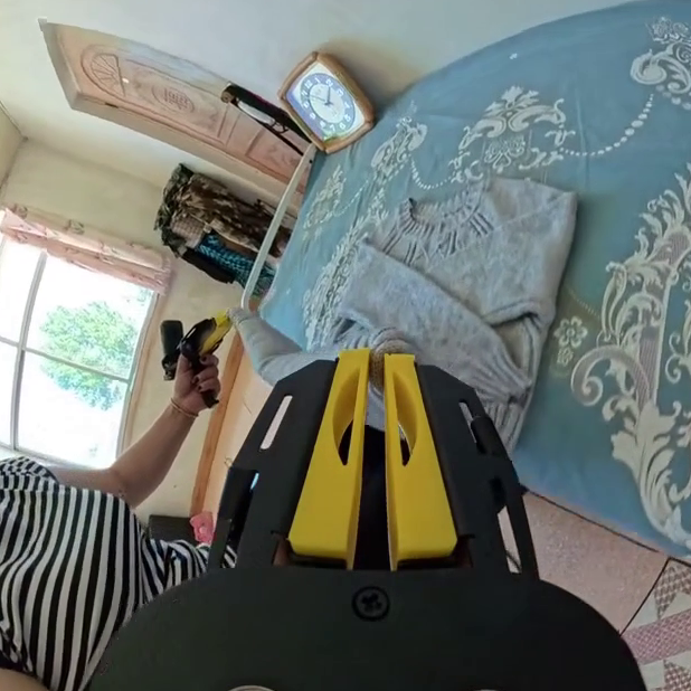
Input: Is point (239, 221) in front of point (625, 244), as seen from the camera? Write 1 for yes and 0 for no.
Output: 0
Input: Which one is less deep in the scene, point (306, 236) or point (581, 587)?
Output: point (581, 587)
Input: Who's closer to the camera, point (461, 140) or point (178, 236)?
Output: point (461, 140)
